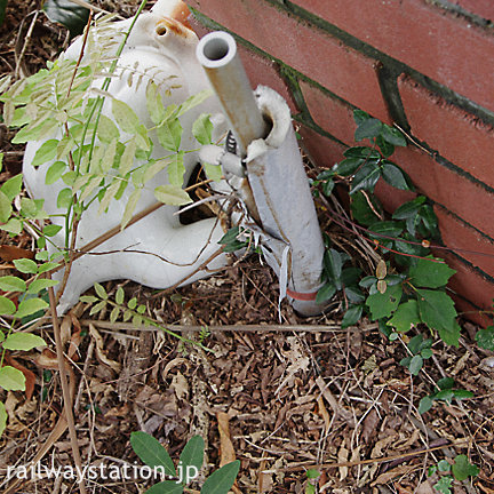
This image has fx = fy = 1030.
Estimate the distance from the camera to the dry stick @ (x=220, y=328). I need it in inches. Roughly 41.7 in from the viewpoint.
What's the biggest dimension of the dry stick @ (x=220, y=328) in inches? It measures roughly 11.8 in.
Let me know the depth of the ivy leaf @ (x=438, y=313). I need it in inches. 38.6 in, roughly.
